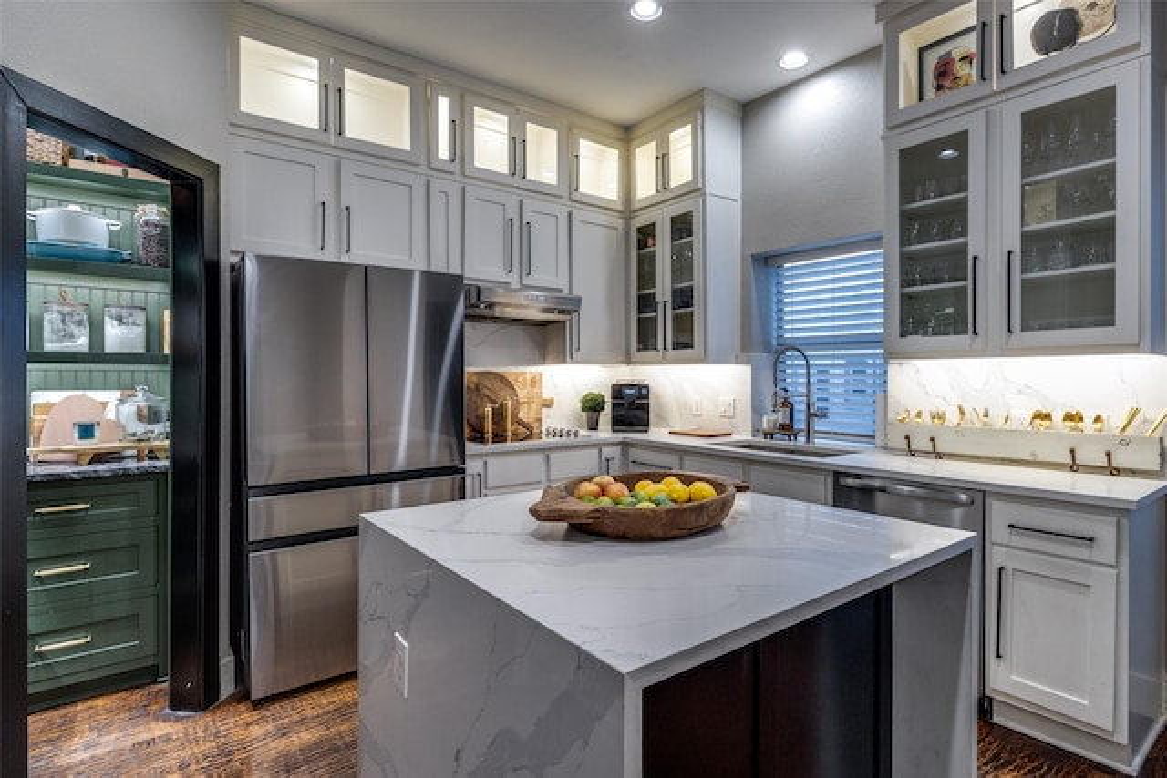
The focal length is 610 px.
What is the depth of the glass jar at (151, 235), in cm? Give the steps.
Endpoints: (151, 203), (151, 266)
Actual span ≈ 27.4 cm
Span in the image = 266 - 203 = 63 px
Depth = focal length * actual span / span in the image = 610 * 27.4 / 63 = 265.3 cm
